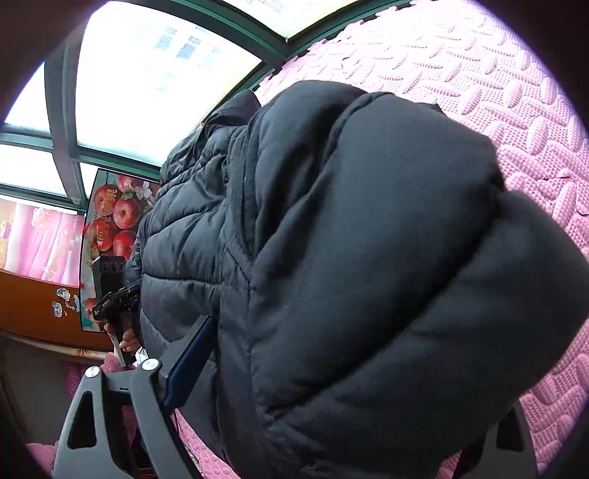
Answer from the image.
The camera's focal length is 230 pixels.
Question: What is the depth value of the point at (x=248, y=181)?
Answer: It's about 8 cm away.

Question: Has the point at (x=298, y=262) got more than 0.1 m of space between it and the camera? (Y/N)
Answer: N

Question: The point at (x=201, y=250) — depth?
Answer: Looks like 10 cm.

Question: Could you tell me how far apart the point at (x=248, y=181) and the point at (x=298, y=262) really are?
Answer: Around 4 cm, point to point.

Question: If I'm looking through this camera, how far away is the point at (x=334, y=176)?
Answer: Somewhere near 6 cm.

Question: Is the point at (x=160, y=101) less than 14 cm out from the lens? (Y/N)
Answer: N

